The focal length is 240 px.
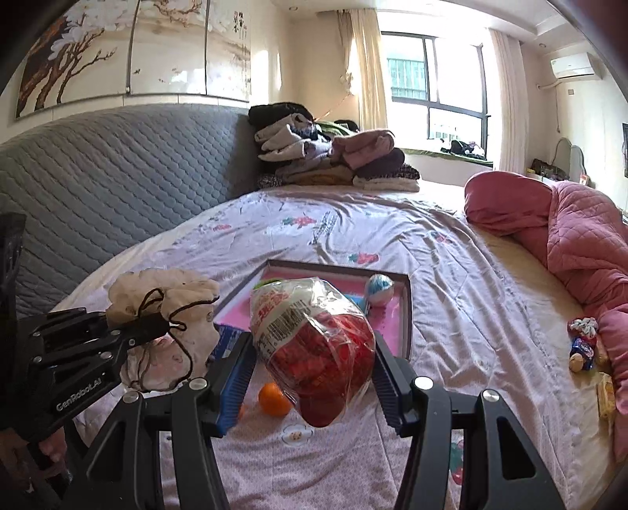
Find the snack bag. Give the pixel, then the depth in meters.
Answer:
(314, 334), 0.093 meters

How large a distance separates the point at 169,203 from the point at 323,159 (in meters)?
0.923

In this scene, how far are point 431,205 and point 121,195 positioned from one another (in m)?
1.251

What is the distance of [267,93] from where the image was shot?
5.960ft

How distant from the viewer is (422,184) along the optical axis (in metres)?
1.397

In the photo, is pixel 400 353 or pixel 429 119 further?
pixel 429 119

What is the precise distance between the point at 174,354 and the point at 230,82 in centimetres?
196.0

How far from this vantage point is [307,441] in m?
0.213

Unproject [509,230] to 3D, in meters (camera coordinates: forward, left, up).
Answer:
(0.625, -0.693, 0.155)

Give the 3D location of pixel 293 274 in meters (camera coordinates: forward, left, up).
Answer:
(0.513, 0.039, 0.001)

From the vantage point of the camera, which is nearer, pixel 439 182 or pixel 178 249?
pixel 178 249

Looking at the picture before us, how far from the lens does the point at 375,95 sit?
2.038 meters

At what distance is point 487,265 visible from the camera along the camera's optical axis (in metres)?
0.467

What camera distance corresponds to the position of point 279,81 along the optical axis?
1.947 metres

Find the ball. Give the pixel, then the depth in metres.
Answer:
[379,289], 0.369 metres

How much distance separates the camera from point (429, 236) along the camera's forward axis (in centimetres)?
63.6

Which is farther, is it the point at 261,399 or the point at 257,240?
the point at 257,240

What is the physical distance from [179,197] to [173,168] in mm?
139

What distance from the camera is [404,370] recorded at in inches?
3.36
